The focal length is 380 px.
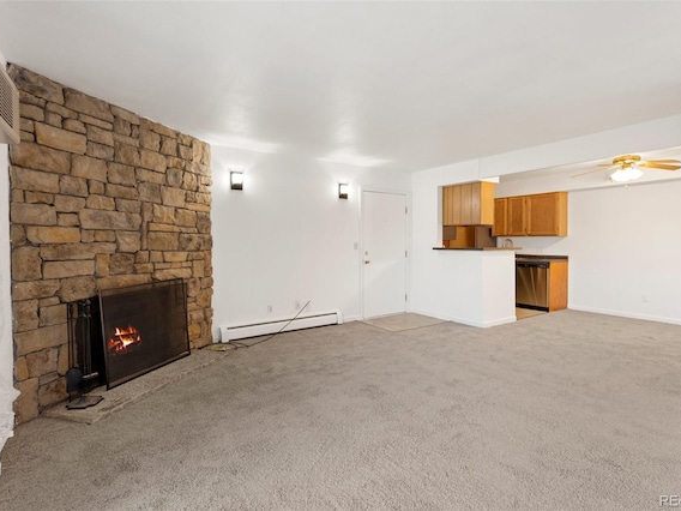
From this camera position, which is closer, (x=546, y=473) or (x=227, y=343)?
(x=546, y=473)

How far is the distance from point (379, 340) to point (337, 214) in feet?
6.37

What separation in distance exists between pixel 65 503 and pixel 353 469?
4.51ft

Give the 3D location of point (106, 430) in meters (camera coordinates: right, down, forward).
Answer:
(-1.52, 1.13, 2.53)

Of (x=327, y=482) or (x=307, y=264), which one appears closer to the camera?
(x=327, y=482)

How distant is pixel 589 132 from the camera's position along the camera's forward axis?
396 cm

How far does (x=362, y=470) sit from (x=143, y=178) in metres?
3.19

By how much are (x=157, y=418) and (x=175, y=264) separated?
5.77ft

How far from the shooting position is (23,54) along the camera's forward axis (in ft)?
8.15

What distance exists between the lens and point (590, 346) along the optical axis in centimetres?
427

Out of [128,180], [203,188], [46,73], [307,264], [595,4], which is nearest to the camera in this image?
[595,4]

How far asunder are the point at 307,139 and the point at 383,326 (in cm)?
273

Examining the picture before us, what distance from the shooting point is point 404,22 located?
204 cm

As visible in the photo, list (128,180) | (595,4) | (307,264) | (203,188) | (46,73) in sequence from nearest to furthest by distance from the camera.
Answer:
1. (595,4)
2. (46,73)
3. (128,180)
4. (203,188)
5. (307,264)

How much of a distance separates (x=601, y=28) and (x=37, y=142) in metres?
3.69

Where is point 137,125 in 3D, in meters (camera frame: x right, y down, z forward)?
(-1.88, -1.21, 3.60)

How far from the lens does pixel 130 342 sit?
3.37 metres

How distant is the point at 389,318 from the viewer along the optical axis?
5957 mm

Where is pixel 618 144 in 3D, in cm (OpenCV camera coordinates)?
(287, -114, 382)

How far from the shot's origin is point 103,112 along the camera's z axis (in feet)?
10.7

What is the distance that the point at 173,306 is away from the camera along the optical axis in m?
3.92

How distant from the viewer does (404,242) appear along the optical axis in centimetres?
634

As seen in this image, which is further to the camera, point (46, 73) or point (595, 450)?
point (46, 73)
